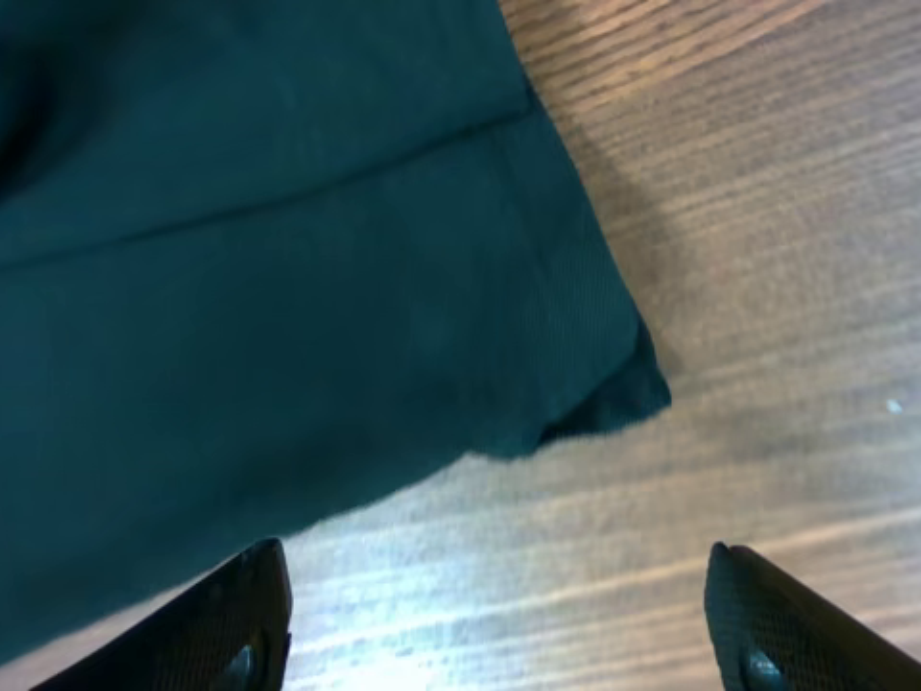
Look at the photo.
**Question:** How far is the dark green corduroy garment at column 263, row 288 laterally from where the fingertips are, in mm? Roughly is fine. Spell it out.
**Answer:** left: seventy-three millimetres

**Question:** How much reach is still needed along the approach axis to get level with the dark green corduroy garment at column 263, row 288, in mm? Roughly is fine. Spell it out.
**Answer:** ninety-nine millimetres

